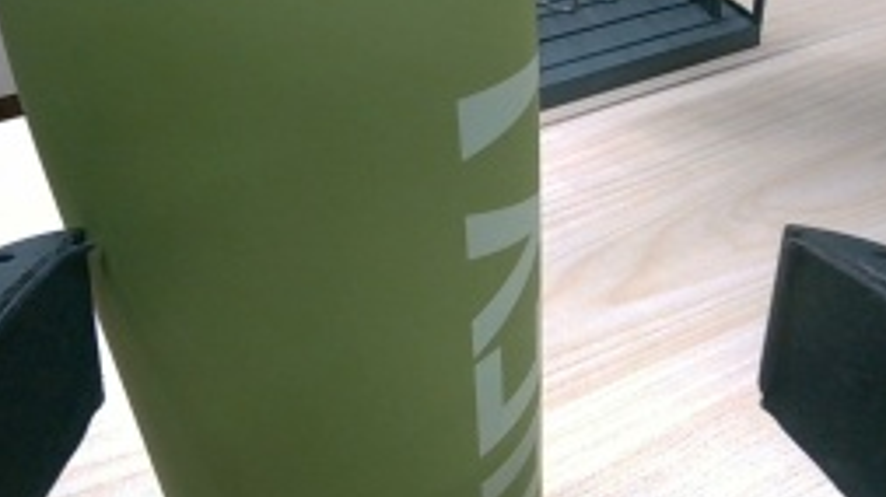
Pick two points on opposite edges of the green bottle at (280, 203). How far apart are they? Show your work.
Actual size ≈ 5.9 cm
Edge pixels: (61, 203), (537, 203)
Size in the image = 537 - 61 = 476 px
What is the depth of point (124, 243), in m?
0.081
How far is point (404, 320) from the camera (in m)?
0.092
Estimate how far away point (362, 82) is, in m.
0.079
